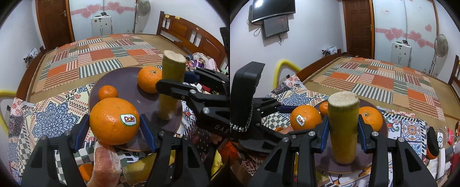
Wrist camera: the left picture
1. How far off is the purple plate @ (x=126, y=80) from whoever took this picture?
Roughly 20.9 cm.
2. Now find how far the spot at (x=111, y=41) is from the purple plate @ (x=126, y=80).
approx 83.0 cm
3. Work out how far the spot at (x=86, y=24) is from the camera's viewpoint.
Close to 134.7 cm.
